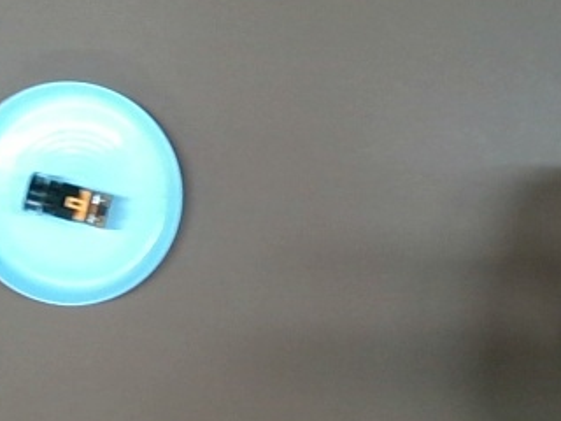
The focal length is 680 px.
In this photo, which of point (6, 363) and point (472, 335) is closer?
point (6, 363)

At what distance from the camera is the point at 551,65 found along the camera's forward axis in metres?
0.610

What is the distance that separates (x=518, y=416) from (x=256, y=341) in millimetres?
243

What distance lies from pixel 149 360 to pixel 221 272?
0.100m

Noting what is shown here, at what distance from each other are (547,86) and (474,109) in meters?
0.065

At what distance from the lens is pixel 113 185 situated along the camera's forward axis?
22.23 inches

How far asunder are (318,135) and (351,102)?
0.039 metres

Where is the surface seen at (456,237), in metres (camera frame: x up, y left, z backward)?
(-0.024, -0.150, -0.607)

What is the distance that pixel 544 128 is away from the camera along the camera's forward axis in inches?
24.07

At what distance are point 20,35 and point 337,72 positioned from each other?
0.269 meters

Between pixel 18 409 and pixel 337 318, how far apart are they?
29.3 centimetres

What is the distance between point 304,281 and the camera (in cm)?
59.3

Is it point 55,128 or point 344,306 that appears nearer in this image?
point 55,128

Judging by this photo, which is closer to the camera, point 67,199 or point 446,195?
point 67,199

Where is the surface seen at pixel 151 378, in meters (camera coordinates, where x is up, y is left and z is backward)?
(-0.147, 0.113, -0.581)

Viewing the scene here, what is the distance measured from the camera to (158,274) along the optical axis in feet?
1.899

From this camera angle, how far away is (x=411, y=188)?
600mm

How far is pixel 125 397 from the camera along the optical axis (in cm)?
57.9

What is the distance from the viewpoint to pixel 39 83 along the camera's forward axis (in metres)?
0.562

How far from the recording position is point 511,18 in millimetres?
604

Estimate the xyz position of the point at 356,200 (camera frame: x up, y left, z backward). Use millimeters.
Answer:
(7, -64, -596)
